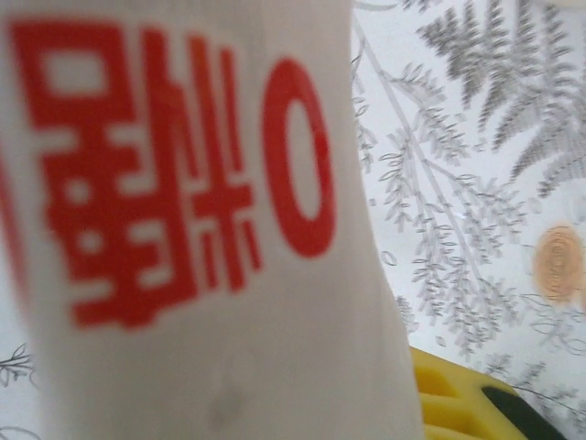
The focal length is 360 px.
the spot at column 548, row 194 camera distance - 180 millimeters
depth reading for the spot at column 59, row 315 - 99 millimeters
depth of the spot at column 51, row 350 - 101 millimeters
